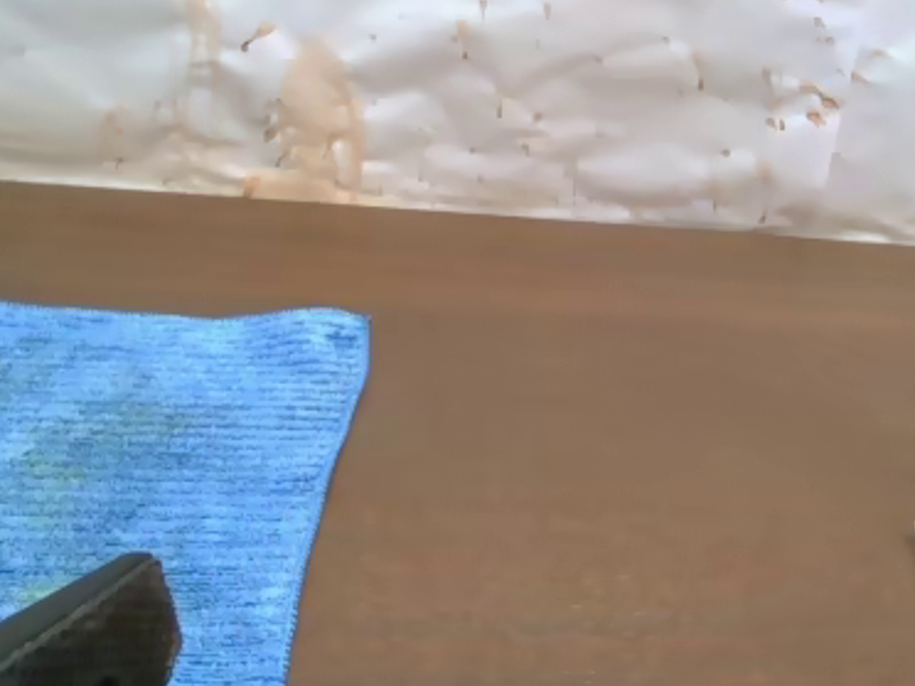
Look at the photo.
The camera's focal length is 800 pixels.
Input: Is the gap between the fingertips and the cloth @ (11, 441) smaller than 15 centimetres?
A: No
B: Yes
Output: A
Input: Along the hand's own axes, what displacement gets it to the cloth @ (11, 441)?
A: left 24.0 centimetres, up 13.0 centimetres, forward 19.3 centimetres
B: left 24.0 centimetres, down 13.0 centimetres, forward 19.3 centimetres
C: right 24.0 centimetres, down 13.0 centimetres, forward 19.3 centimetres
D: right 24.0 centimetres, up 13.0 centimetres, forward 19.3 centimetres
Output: B
